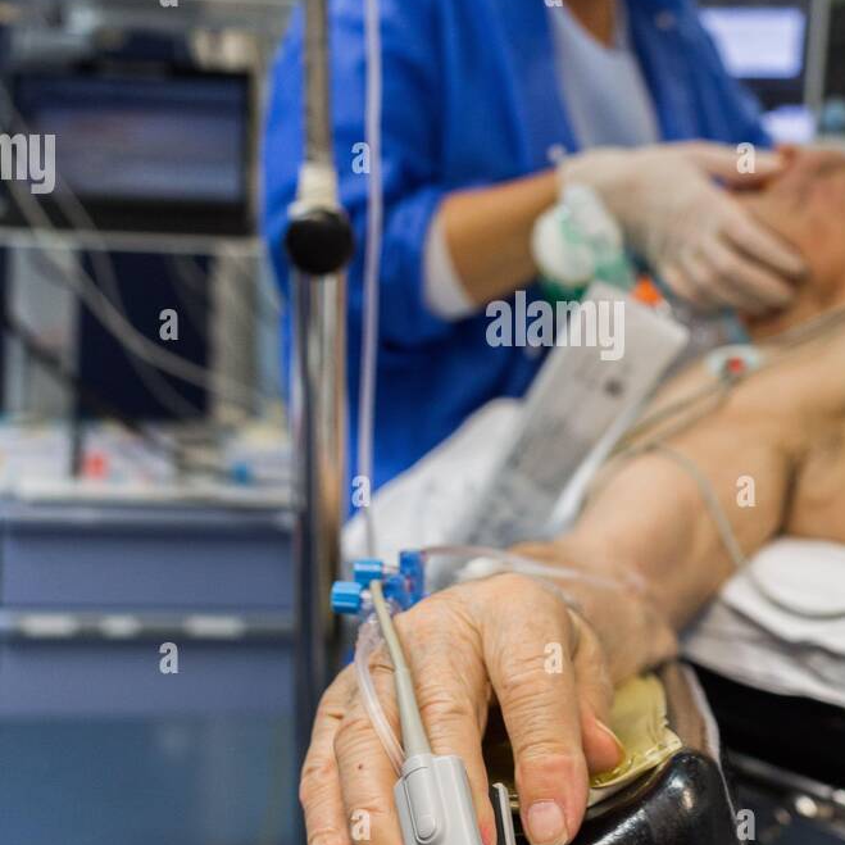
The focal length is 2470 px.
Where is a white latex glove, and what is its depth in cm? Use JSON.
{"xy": [695, 221], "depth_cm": 194.2}
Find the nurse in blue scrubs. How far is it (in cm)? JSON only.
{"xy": [549, 55], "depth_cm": 219.3}
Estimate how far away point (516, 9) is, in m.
2.176
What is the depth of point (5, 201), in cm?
274.8
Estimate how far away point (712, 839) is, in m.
1.379
